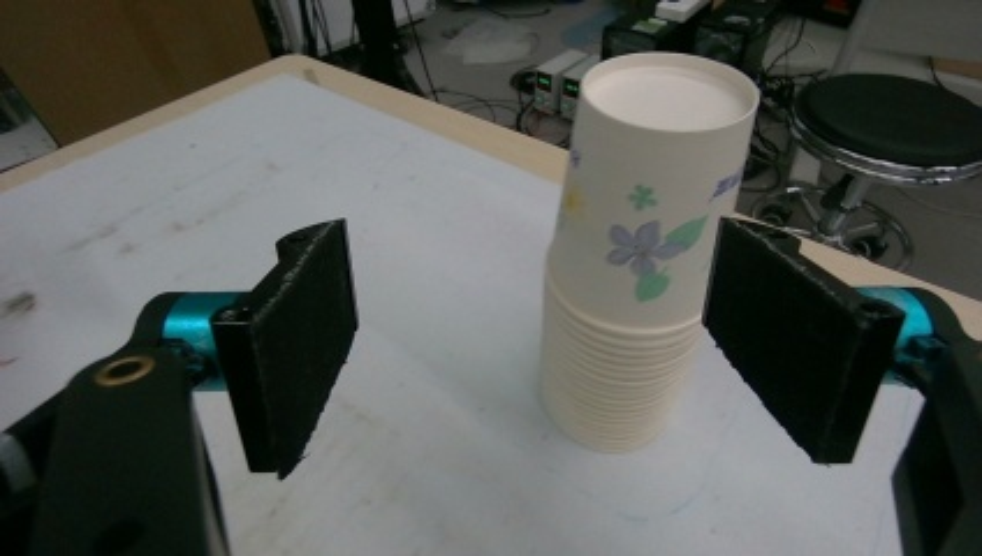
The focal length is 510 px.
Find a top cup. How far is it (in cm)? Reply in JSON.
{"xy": [663, 126], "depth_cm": 15.1}
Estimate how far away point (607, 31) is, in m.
1.43
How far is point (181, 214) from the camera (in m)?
0.42
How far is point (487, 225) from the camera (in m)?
0.39
